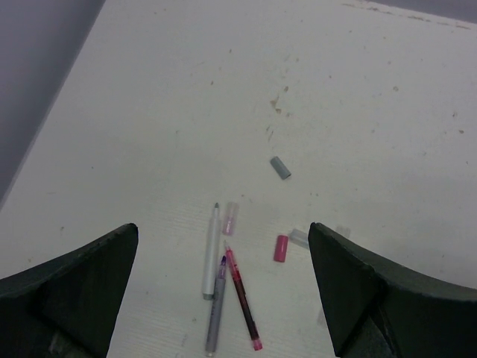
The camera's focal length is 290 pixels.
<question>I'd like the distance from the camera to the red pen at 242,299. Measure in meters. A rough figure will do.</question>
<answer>0.32</answer>
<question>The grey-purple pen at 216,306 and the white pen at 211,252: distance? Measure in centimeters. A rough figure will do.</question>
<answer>6</answer>
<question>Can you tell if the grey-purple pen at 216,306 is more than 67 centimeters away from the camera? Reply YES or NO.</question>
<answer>NO</answer>
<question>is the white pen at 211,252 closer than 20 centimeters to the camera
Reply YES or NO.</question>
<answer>NO</answer>
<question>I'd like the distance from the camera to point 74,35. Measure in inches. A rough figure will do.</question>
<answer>17</answer>
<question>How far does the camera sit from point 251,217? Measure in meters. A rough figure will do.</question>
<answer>0.36</answer>
